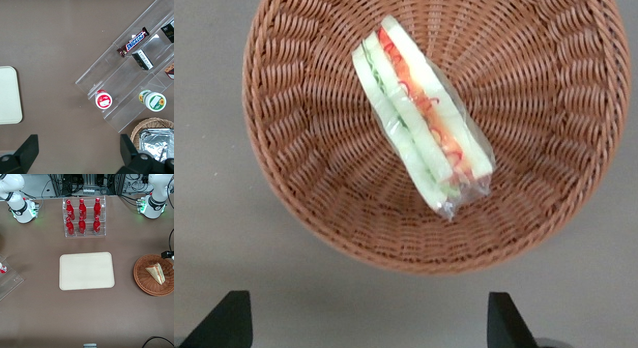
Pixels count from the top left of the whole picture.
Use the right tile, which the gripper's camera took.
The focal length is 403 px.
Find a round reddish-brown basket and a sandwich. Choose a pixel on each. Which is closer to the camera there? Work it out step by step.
Round reddish-brown basket: pixel (275, 174), depth: about 33.1 cm
Sandwich: pixel (422, 117), depth: about 26.3 cm
Comparison: 26.3 < 33.1
Closer: sandwich
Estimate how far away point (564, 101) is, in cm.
33.3
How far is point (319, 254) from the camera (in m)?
0.420
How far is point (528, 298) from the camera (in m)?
0.425
